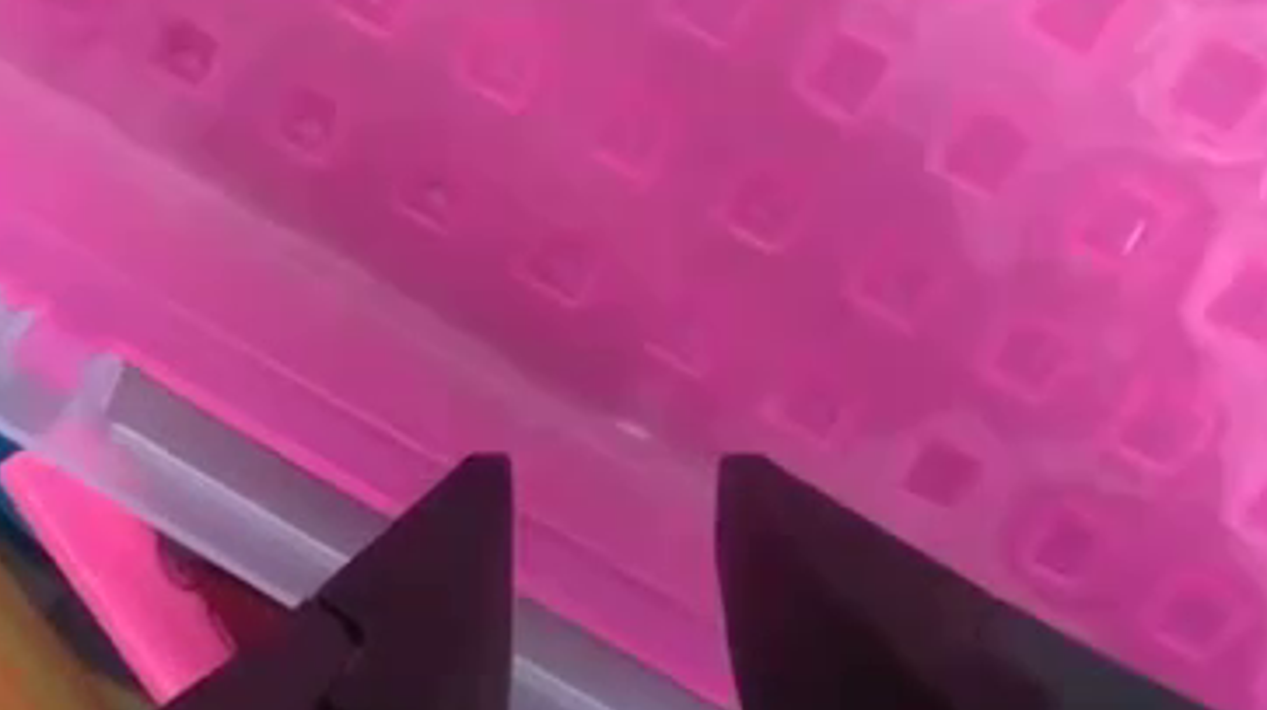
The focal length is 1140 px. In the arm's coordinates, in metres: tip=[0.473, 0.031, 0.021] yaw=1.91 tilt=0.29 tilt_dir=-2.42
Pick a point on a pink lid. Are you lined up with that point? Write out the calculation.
Pink lid: pixel (785, 89)
Spot straight below the gripper: (616, 444)
Error right in the image ≈ 0.017 m
Error up in the image ≈ 0.040 m
Image right, in the arm's axes = (cos(yaw), sin(yaw)) = (cos(1.91), sin(1.91)) = (-0.333, 0.943)
Image up, in the arm's axes = (-sin(yaw), cos(yaw)) = (-0.943, -0.333)
Move = error right * image right + error up * image up = 0.017 * (-0.333, 0.943) + 0.040 * (-0.943, -0.333) = (-0.043, 0.003) m
Target = tip + move = (0.473, 0.031) + (-0.043, 0.003) = (0.430, 0.034) m
Distance to move = sqrt((-0.043)^2 + 0.003^2) = 0.043 m
Lined up (within 0.02 m)? 0.043 >= 0.02, so no
